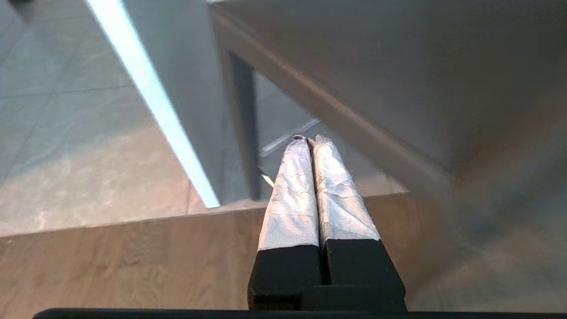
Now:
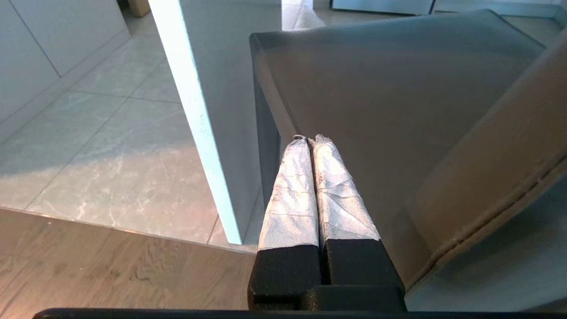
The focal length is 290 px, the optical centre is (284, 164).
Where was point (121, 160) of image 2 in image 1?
[68, 160]
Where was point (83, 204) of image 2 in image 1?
[41, 213]
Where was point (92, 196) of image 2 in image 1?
[48, 202]
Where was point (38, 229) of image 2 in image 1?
[1, 250]
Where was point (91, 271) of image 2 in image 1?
[76, 273]
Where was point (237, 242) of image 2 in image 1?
[215, 205]
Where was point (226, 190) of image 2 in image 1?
[194, 154]
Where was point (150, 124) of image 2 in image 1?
[87, 116]
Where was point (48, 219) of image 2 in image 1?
[6, 239]
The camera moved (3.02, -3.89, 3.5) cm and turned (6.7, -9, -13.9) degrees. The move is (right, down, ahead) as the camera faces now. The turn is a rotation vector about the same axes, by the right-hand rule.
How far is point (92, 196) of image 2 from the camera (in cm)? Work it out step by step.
Match in image 1: (48, 202)
Lens distortion: small
Without the rotation = (48, 202) rotated by (-6.7, 9, 13.9) degrees = (108, 183)
Parallax in x = 108 - 92 = 16 px
Pixels from centre = 108 - 284 = -176 px
Depth = (focal length × move right - pixels from centre × move ahead) / parallax = (290 × 3.02 - (-176) × 3.5) / 16 = (875.8 - (-616)) / 16 = 1491.8 / 16 = 93.2 cm
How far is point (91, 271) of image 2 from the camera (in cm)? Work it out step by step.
Match in image 1: (76, 273)
Lens distortion: small
Without the rotation = (76, 273) rotated by (-6.7, 9, 13.9) degrees = (110, 254)
Parallax in x = 110 - 91 = 19 px
Pixels from centre = 110 - 284 = -174 px
Depth = (focal length × move right - pixels from centre × move ahead) / parallax = (290 × 3.02 - (-174) × 3.5) / 19 = (875.8 - (-609)) / 19 = 1484.8 / 19 = 78.1 cm
